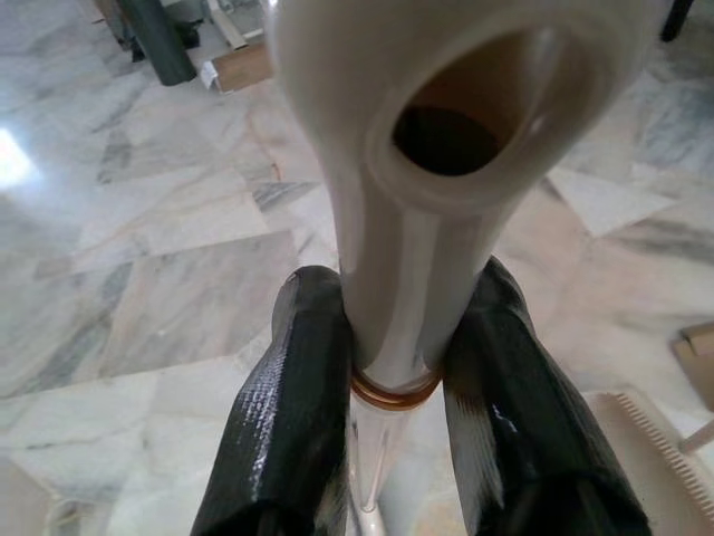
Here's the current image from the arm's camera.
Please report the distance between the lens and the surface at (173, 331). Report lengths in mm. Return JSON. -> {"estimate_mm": 920}
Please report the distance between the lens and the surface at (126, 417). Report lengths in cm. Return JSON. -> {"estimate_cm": 83.3}
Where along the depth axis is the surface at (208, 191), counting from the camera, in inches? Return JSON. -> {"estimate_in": 44.9}
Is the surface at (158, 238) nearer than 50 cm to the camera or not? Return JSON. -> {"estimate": false}
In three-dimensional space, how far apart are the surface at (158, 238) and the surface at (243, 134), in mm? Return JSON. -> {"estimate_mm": 379}
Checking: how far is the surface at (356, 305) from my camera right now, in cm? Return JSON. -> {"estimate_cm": 7.3}
